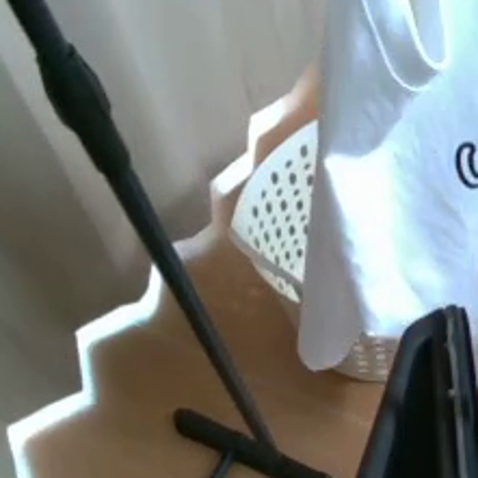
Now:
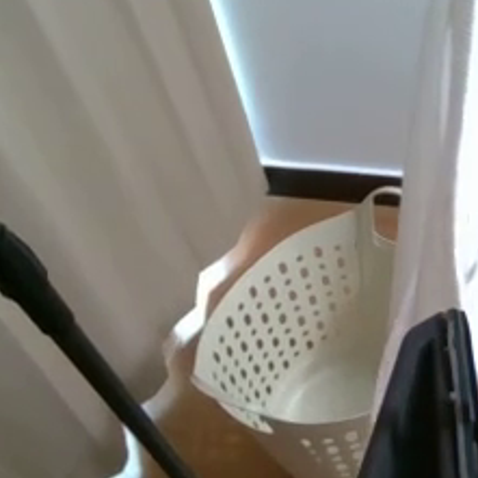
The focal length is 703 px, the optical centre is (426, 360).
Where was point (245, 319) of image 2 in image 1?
[290, 177]
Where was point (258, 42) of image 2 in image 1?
out of view
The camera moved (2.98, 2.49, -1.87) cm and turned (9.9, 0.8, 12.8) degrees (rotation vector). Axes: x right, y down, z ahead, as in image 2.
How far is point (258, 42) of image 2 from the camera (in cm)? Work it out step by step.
Match in image 1: out of view, so can't triangulate
Depth by eye ≈ 132.1 cm
